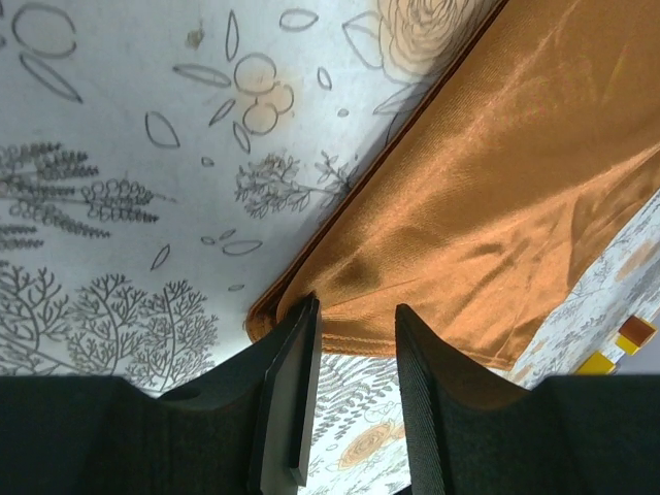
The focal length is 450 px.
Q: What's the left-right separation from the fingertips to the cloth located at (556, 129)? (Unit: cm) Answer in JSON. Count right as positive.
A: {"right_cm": 8}
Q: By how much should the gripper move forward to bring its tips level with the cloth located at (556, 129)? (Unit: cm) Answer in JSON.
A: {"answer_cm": 7}
